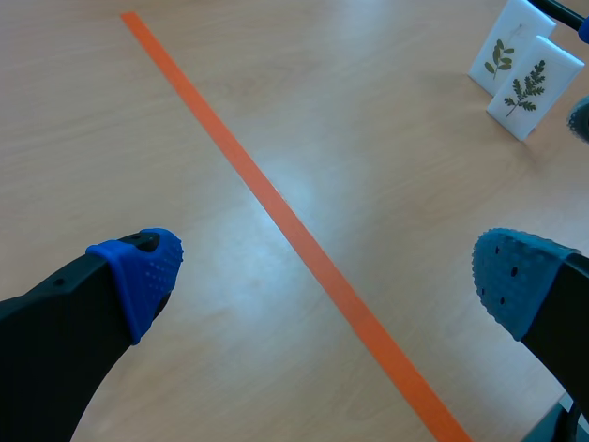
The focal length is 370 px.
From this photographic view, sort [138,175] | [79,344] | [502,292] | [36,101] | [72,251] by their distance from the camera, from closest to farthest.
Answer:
[79,344] → [502,292] → [72,251] → [138,175] → [36,101]

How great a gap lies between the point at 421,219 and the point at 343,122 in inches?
4.95

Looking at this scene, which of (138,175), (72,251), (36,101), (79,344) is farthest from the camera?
(36,101)

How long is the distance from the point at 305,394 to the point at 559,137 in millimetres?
380

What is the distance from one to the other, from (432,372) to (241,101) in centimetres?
29.5

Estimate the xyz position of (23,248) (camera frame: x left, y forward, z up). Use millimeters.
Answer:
(200, 271, -20)

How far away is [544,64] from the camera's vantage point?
13.27 inches

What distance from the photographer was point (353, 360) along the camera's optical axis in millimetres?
252

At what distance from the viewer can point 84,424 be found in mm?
218

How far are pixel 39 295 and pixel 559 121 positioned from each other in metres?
0.498

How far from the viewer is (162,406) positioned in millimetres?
227

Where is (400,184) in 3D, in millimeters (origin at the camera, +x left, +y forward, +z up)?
(-97, 338, 34)

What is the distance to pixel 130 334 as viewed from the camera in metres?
0.091

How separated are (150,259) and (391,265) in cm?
23.2

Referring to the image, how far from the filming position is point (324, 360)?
251 millimetres

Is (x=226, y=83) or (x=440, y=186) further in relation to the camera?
(x=226, y=83)

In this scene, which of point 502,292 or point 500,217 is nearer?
point 502,292

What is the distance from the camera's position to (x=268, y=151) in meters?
0.342

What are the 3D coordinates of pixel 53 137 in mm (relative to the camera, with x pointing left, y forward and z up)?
(212, 326, 74)

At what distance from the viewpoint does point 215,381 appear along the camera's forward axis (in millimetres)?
238

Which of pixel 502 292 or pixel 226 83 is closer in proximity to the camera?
pixel 502 292

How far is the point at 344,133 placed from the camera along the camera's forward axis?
1.192 ft

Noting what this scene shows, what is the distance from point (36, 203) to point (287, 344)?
22.6cm
